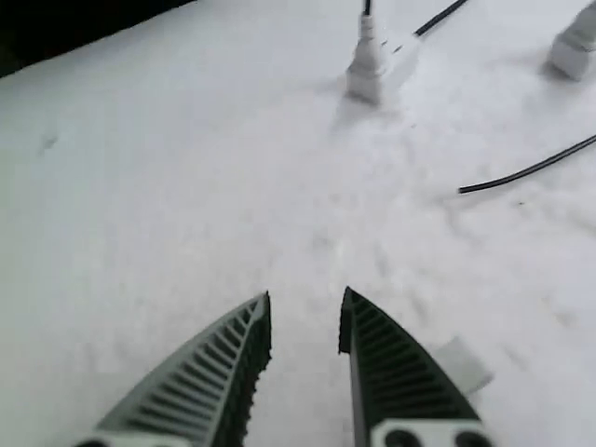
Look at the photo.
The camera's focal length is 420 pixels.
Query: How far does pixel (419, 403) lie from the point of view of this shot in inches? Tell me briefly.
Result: Close to 3.2 inches.
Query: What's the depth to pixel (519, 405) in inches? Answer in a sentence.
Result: Pixel (519, 405) sits about 6.7 inches away.
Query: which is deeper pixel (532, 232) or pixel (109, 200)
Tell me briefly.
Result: Pixel (109, 200), by depth.
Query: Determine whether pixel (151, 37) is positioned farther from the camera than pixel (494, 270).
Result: yes
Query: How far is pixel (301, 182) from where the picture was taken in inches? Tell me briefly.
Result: Approximately 8.9 inches.
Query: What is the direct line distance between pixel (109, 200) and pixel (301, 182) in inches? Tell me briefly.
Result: About 4.4 inches apart.
